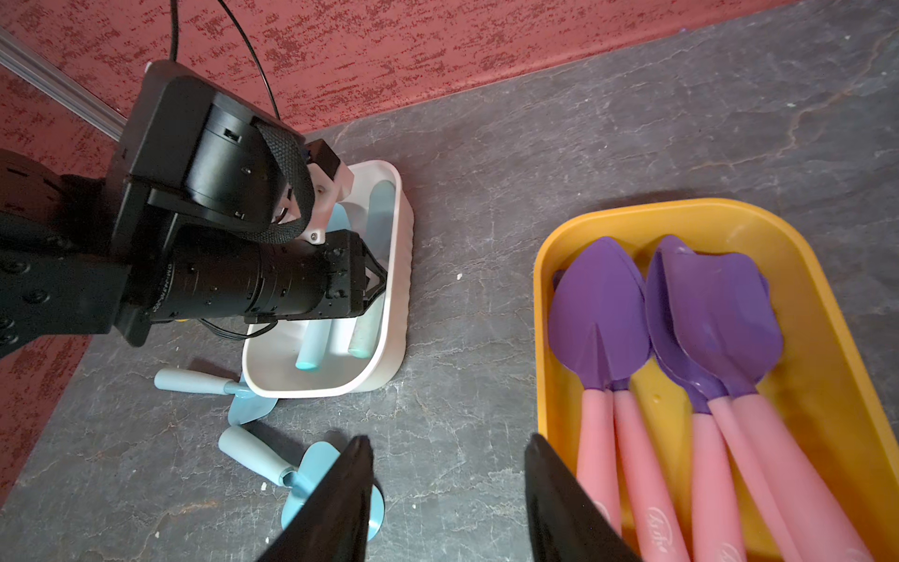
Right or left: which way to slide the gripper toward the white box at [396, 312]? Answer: left
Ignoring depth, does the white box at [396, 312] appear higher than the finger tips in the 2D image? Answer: yes
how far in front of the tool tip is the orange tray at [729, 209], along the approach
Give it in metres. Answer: 0.154
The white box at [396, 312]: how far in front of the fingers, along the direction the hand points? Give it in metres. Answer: 0.192
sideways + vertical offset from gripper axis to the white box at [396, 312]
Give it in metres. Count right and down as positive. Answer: -0.047, 0.076
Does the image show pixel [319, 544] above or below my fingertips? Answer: below
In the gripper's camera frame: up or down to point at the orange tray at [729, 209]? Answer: up
